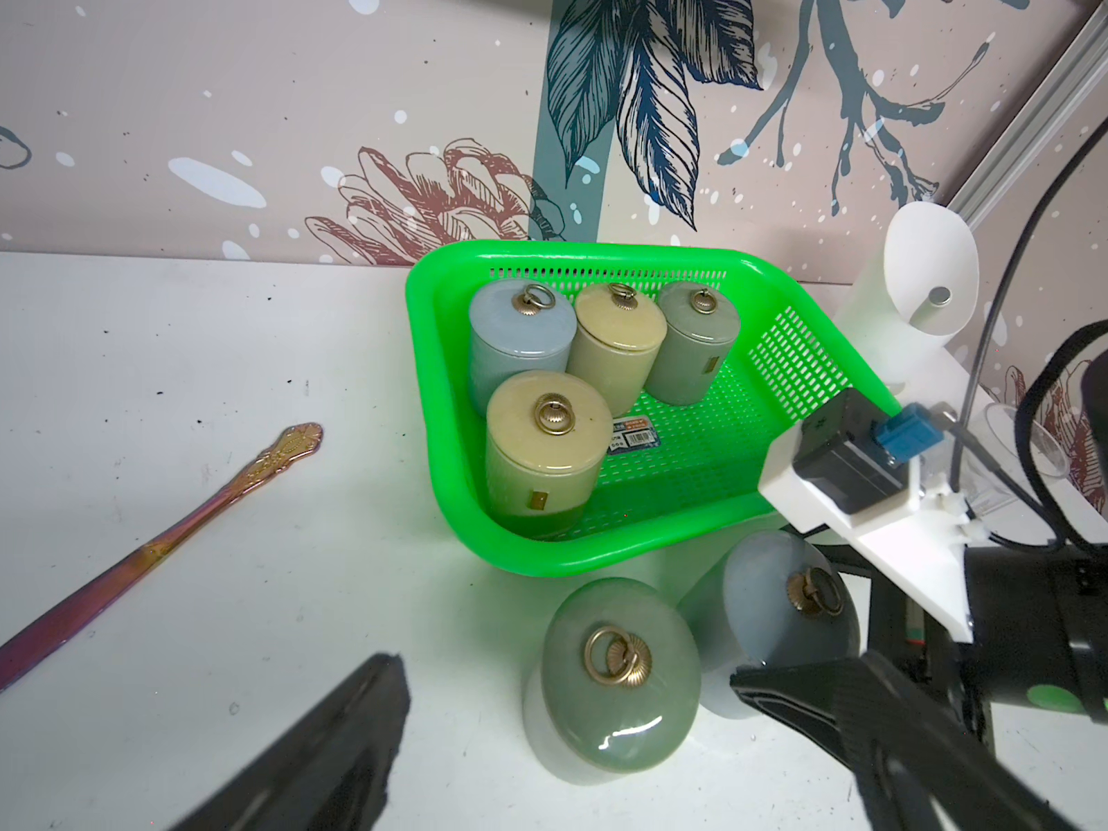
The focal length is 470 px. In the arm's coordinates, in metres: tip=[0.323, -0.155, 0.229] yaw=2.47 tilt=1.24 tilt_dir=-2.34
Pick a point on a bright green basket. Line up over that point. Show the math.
Bright green basket: pixel (681, 489)
Spot straight below the gripper: (511, 799)
Error right in the image ≈ 0.112 m
Error up in the image ≈ 0.199 m
Image right, in the arm's axes = (cos(yaw), sin(yaw)) = (cos(2.47), sin(2.47)) = (-0.783, 0.622)
Image up, in the arm's axes = (-sin(yaw), cos(yaw)) = (-0.622, -0.783)
Move = error right × image right + error up × image up = 0.112 × (-0.783, 0.622) + 0.199 × (-0.622, -0.783) = (-0.211, -0.086) m
New position = tip + move = (0.323, -0.155) + (-0.211, -0.086) = (0.112, -0.241) m
Length of the move = √((-0.211)² + (-0.086)²) = 0.228 m
Lined up to begin with (within 0.02 m)? 0.228 ≥ 0.02, so no
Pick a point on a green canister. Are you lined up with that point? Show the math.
Green canister: pixel (699, 313)
Spot straight below the gripper: (511, 799)
Error right in the image ≈ 0.101 m
Error up in the image ≈ 0.305 m
Image right, in the arm's axes = (cos(yaw), sin(yaw)) = (cos(2.47), sin(2.47)) = (-0.783, 0.622)
Image up, in the arm's axes = (-sin(yaw), cos(yaw)) = (-0.622, -0.783)
Move = error right × image right + error up × image up = 0.101 × (-0.783, 0.622) + 0.305 × (-0.622, -0.783) = (-0.269, -0.176) m
New position = tip + move = (0.323, -0.155) + (-0.269, -0.176) = (0.054, -0.331) m
Length of the move = √((-0.269)² + (-0.176)²) = 0.321 m
Lined up (within 0.02 m)? 0.321 ≥ 0.02, so no
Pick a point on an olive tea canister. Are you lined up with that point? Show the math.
Olive tea canister: pixel (547, 417)
Spot straight below the gripper: (511, 799)
Error right in the image ≈ -0.016 m, after correcting for the viewing angle (in raw pixels, the point is right of the landing spot)
Error up in the image ≈ 0.161 m
Image right, in the arm's axes = (cos(yaw), sin(yaw)) = (cos(2.47), sin(2.47)) = (-0.783, 0.622)
Image up, in the arm's axes = (-sin(yaw), cos(yaw)) = (-0.622, -0.783)
Move = error right × image right + error up × image up = -0.016 × (-0.783, 0.622) + 0.161 × (-0.622, -0.783) = (-0.088, -0.136) m
New position = tip + move = (0.323, -0.155) + (-0.088, -0.136) = (0.235, -0.291) m
Length of the move = √((-0.088)² + (-0.136)²) = 0.162 m
Lined up (within 0.02 m)? 0.162 ≥ 0.02, so no
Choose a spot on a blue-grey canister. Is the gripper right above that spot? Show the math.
Blue-grey canister: pixel (524, 321)
Spot straight below the gripper: (511, 799)
Error right in the image ≈ -0.041 m, after correcting for the viewing angle (in raw pixels, the point is right of the landing spot)
Error up in the image ≈ 0.245 m
Image right, in the arm's axes = (cos(yaw), sin(yaw)) = (cos(2.47), sin(2.47)) = (-0.783, 0.622)
Image up, in the arm's axes = (-sin(yaw), cos(yaw)) = (-0.622, -0.783)
Move = error right × image right + error up × image up = -0.041 × (-0.783, 0.622) + 0.245 × (-0.622, -0.783) = (-0.120, -0.217) m
New position = tip + move = (0.323, -0.155) + (-0.120, -0.217) = (0.203, -0.372) m
Length of the move = √((-0.120)² + (-0.217)²) = 0.248 m
Lined up (within 0.02 m)? 0.248 ≥ 0.02, so no
